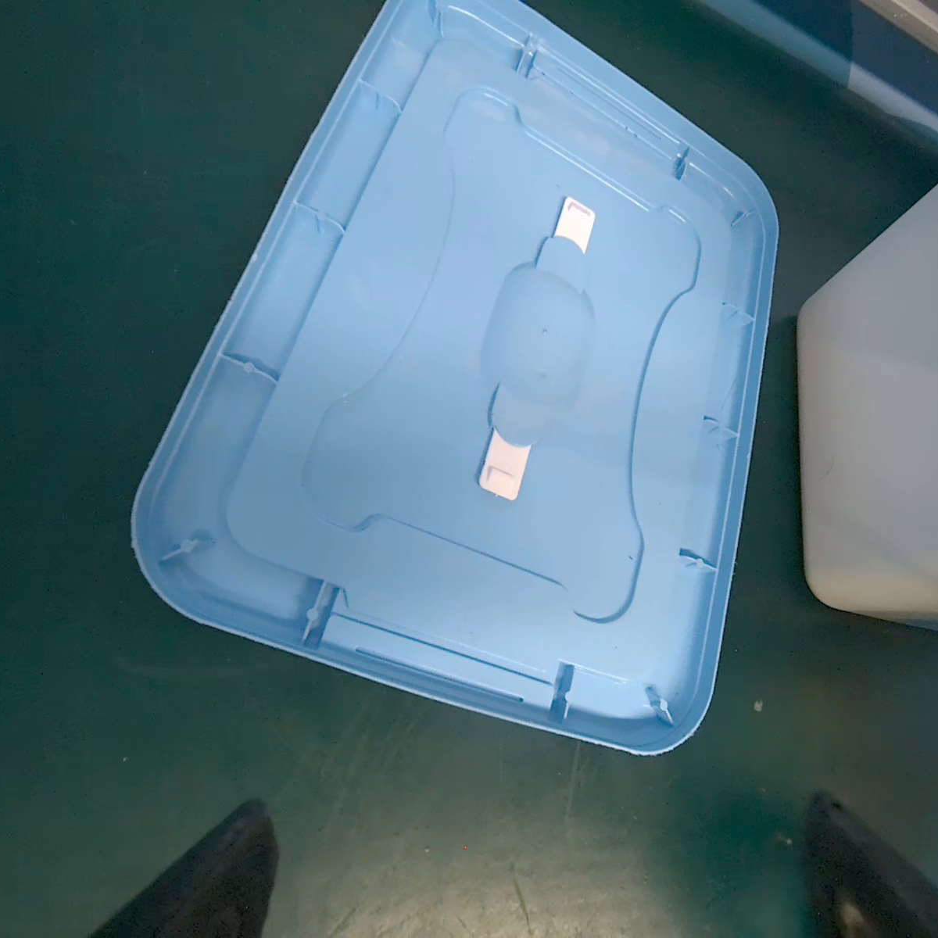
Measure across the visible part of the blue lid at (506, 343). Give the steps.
Actual size ~ 32.9 cm
Endpoints: (393, 687), (601, 59)
Size in pixels = sqrt((601 - 393)**2 + (687 - 59)**2) = 662 px
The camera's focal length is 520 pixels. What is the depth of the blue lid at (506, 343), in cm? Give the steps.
Distance from the camera = focal length * actual size / size in pixels = 520 * 32.9 / 662 = 25.8 cm
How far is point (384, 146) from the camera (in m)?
0.246
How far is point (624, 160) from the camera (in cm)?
30.2
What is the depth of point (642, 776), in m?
0.238
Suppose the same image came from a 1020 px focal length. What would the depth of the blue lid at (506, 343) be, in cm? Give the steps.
Distance from the camera = focal length * actual size / size in pixels = 1020 * 32.9 / 662 = 50.7 cm
